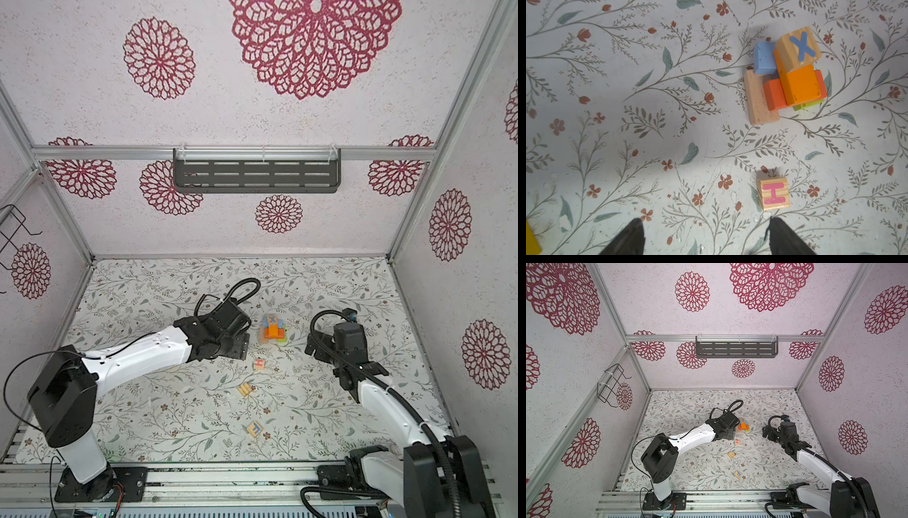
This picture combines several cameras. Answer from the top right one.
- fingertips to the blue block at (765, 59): 16.3 centimetres.
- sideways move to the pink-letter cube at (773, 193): Right 7.1 centimetres.
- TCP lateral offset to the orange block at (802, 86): Right 9.4 centimetres.
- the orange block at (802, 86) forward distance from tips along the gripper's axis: 10.3 centimetres.
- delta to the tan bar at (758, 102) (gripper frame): Right 5.8 centimetres, then up 2.9 centimetres, then forward 12.3 centimetres.
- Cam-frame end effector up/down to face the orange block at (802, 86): Up.
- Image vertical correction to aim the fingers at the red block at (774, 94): Up.
